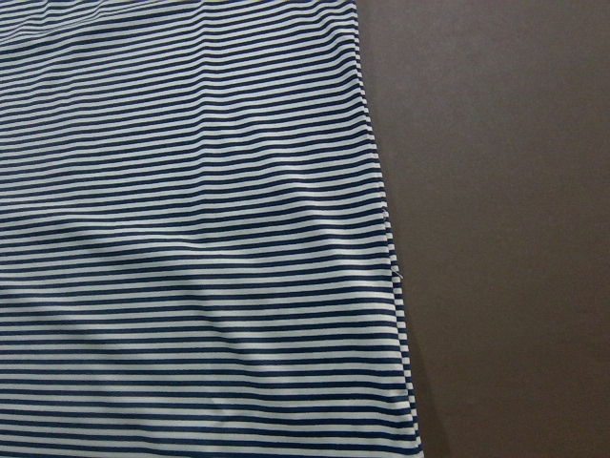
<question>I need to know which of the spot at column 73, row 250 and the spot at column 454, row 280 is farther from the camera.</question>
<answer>spot at column 73, row 250</answer>
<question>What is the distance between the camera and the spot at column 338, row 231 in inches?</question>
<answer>10.3</answer>
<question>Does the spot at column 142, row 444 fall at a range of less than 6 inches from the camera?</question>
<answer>No</answer>
